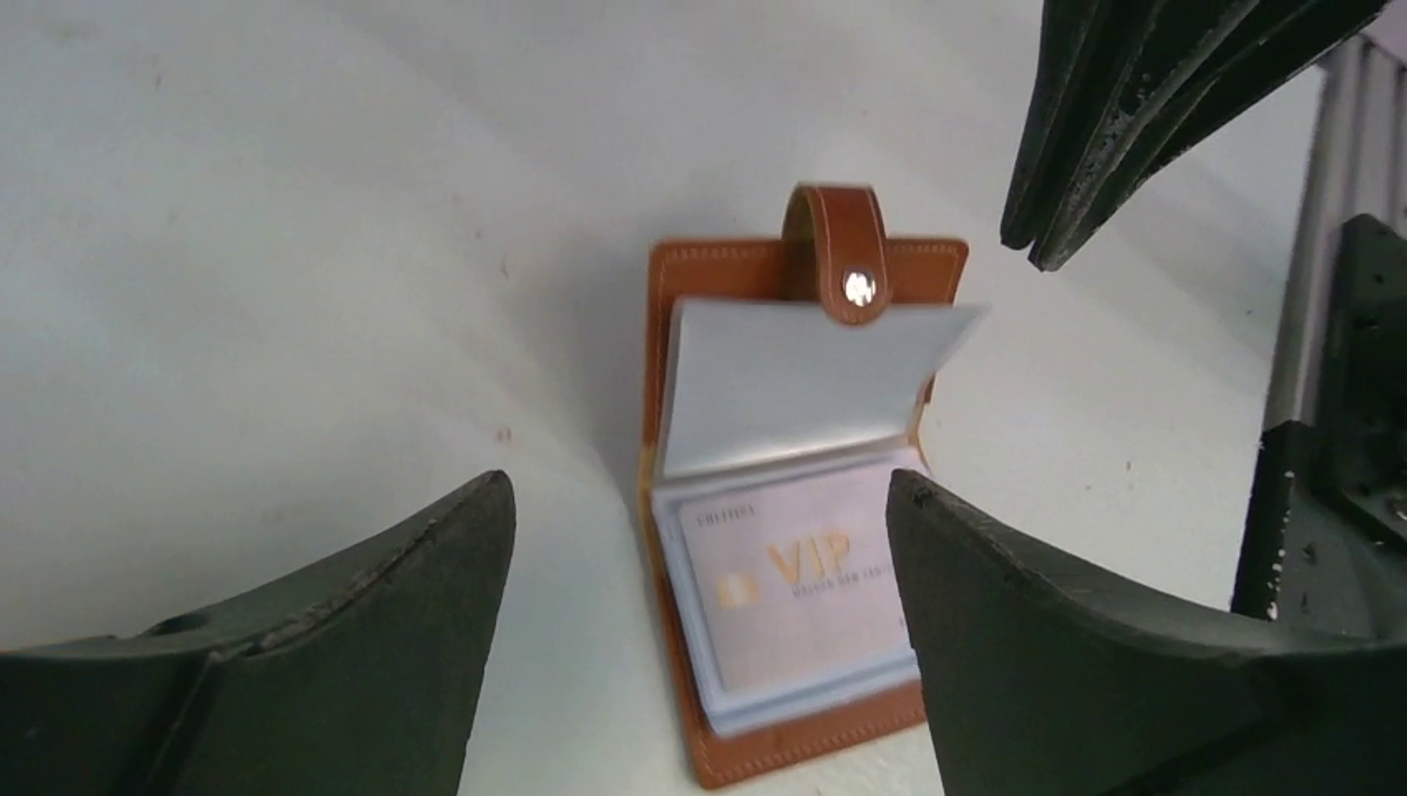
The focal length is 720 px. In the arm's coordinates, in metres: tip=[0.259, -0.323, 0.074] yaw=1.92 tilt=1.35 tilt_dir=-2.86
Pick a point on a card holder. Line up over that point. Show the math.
Card holder: pixel (837, 266)
Where the gripper would land: (635, 559)
Gap right in the picture ≈ 0.035 m
Gap up in the picture ≈ 0.060 m
Picture right, in the arm's axes = (cos(yaw), sin(yaw)) = (cos(1.92), sin(1.92)) = (-0.342, 0.940)
Picture up, in the arm's axes = (-sin(yaw), cos(yaw)) = (-0.940, -0.342)
Move = gap right × picture right + gap up × picture up = 0.035 × (-0.342, 0.940) + 0.060 × (-0.940, -0.342) = (-0.068, 0.012) m
New position = tip + move = (0.259, -0.323) + (-0.068, 0.012) = (0.191, -0.311) m
Length of the move = √((-0.068)² + 0.012²) = 0.069 m
Already lined up (within 0.02 m)? 0.069 ≥ 0.02, so no
